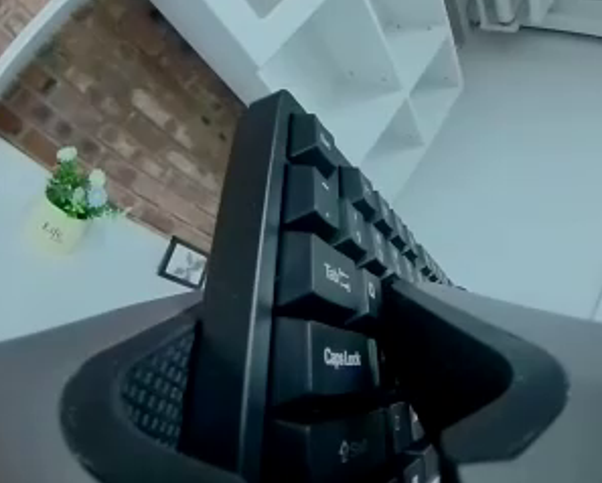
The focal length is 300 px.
Q: What depth would a depth sensor at the camera report for the keyboard located at (296, 331)? Tell me briefly.
A: Around 90 millimeters.
Q: What depth would a depth sensor at the camera report for pixel (250, 70)? Tell me briefly.
A: Around 490 millimeters.
Q: What depth would a depth sensor at the camera report for pixel (264, 13)? Tell me briefly.
A: Around 414 millimeters.
Q: What depth would a depth sensor at the camera report for pixel (266, 67)? Tell me briefly.
A: Around 727 millimeters.
Q: What depth would a depth sensor at the camera report for pixel (584, 155)? Tell me briefly.
A: Around 954 millimeters.
